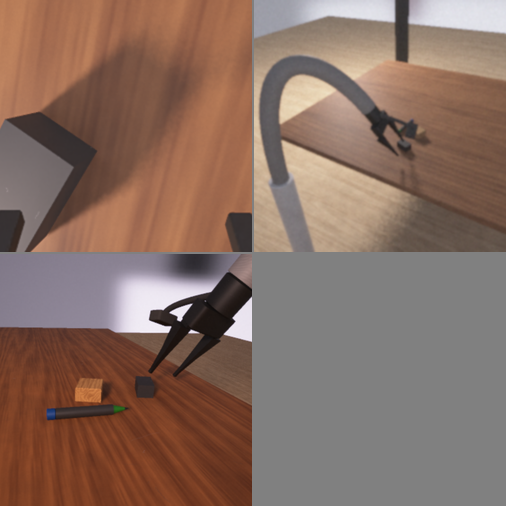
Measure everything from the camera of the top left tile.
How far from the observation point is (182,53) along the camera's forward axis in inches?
5.13

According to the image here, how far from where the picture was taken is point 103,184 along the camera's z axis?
148 millimetres

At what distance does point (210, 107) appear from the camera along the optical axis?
13.1 cm

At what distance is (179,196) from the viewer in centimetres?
14.0

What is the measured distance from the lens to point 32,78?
148mm

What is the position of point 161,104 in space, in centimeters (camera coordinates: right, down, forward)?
(1.5, -0.9, 13.5)

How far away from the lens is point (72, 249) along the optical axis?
0.16 m

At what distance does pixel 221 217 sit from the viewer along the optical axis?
0.14 meters

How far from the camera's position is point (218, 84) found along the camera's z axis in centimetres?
12.9

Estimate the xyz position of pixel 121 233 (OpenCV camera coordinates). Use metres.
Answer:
(-0.002, 0.050, 0.149)

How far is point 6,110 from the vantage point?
154 mm
